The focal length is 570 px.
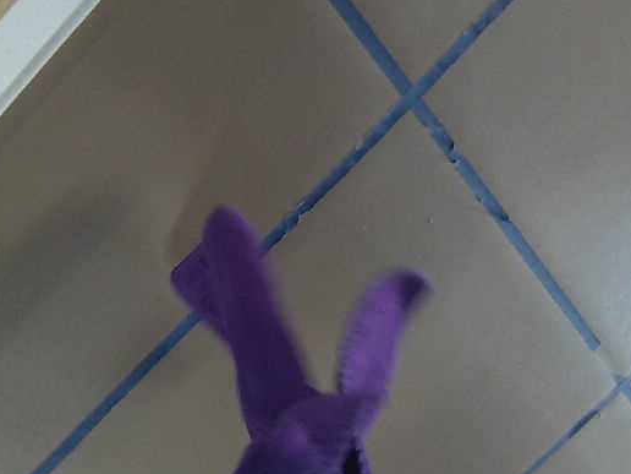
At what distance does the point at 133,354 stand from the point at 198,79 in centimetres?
18.4

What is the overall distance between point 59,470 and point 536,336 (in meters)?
0.399

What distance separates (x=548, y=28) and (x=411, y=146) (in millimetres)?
118

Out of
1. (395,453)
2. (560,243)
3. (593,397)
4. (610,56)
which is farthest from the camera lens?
(593,397)

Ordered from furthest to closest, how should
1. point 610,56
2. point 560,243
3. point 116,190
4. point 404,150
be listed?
1. point 560,243
2. point 610,56
3. point 404,150
4. point 116,190

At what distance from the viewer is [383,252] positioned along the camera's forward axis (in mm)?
413

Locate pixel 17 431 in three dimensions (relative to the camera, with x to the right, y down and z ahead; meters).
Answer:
(-0.197, 0.129, 0.363)

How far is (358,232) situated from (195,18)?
17.4 centimetres

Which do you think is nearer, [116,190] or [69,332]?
[116,190]

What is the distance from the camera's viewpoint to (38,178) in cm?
30.9

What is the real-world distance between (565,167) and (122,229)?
325 millimetres

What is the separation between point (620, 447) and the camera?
2.051 ft

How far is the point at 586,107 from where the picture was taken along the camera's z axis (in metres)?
0.426

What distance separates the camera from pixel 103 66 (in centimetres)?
30.0

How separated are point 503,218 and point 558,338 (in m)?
0.150

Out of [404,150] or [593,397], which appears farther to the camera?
[593,397]

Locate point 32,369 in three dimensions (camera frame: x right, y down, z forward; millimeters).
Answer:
(-180, 84, 350)

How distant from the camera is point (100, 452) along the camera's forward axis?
0.393 m

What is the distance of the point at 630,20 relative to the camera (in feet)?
1.341

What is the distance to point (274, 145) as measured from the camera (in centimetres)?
35.2

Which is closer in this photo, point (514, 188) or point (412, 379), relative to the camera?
point (514, 188)

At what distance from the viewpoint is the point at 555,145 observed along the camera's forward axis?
1.408 ft

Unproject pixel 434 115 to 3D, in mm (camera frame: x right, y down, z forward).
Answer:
(79, -80, 384)
